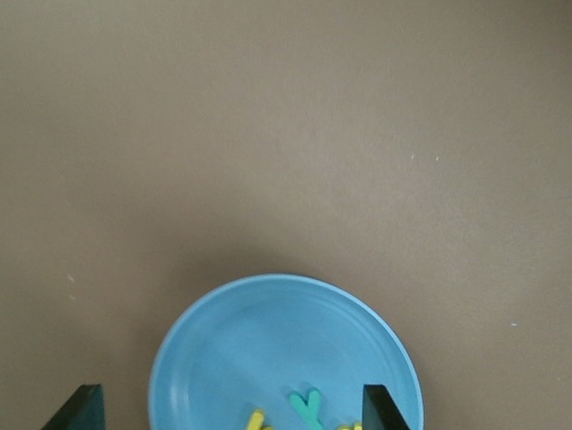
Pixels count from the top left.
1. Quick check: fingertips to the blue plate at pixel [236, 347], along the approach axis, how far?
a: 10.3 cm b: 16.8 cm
b
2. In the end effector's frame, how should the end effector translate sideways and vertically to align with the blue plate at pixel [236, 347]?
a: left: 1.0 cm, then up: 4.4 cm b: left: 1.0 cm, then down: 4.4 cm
b
